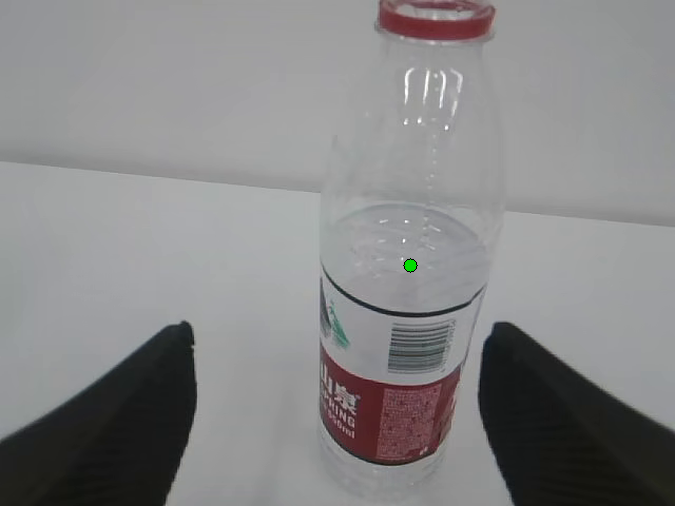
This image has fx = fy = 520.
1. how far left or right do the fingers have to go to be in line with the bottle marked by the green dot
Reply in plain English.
Roughly 2.5 cm right for the bottle marked by the green dot.
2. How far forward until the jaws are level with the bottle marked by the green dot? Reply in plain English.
Close to 4.6 cm.
